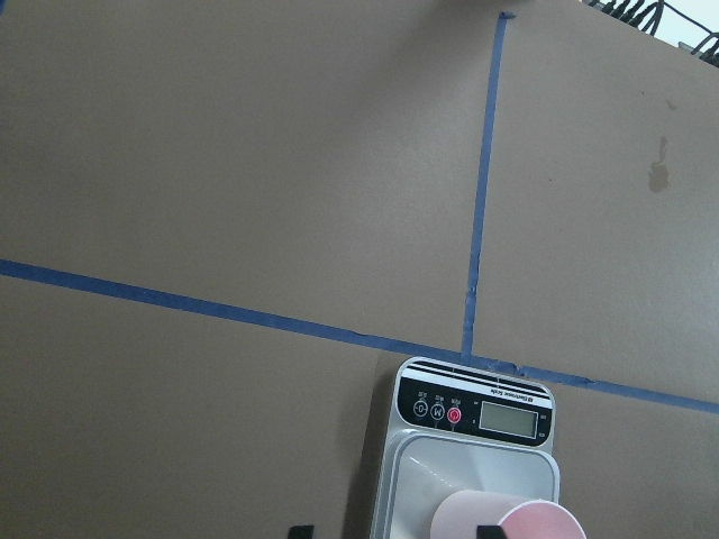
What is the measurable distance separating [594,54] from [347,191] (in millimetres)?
332

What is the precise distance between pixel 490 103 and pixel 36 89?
37.3 centimetres

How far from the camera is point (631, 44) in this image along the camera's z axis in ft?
1.887

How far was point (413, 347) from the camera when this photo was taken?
42.4 centimetres

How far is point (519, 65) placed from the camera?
514 millimetres

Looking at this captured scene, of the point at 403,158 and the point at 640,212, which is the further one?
the point at 640,212

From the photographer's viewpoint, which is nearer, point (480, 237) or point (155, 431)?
point (155, 431)

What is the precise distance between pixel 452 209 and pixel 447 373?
0.472 ft

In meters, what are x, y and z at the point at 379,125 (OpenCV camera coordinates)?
(0.016, -0.126, 0.448)

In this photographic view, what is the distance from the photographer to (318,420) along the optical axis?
0.388m

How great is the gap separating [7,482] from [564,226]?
18.96 inches

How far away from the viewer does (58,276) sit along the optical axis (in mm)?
344

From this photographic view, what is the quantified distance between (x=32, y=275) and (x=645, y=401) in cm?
52.7

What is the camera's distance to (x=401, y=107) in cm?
45.9

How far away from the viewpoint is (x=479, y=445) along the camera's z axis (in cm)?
40.1

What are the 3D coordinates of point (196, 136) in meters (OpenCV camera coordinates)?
(-0.123, -0.102, 0.391)

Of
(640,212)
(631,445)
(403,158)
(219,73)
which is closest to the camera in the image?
(219,73)

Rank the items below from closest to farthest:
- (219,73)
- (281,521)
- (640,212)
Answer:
(281,521), (219,73), (640,212)

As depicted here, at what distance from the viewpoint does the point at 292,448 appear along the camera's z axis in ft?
1.239

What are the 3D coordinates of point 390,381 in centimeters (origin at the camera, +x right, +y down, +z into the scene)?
(2.4, 8.6, 41.2)

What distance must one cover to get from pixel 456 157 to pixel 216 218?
0.220 meters

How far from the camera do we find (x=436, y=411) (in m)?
0.403

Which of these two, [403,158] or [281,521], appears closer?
[281,521]
